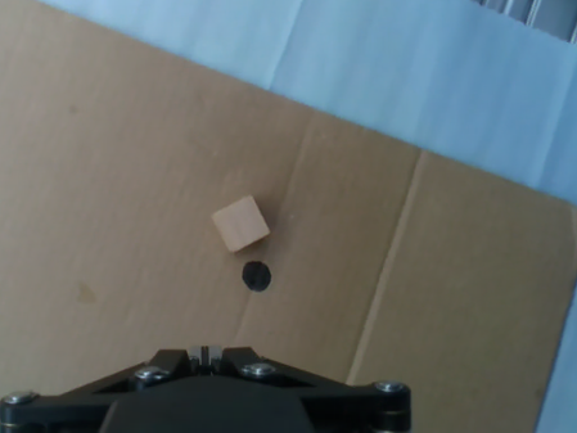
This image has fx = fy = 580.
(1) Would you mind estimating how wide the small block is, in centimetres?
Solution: About 3.0 cm, judging by the image.
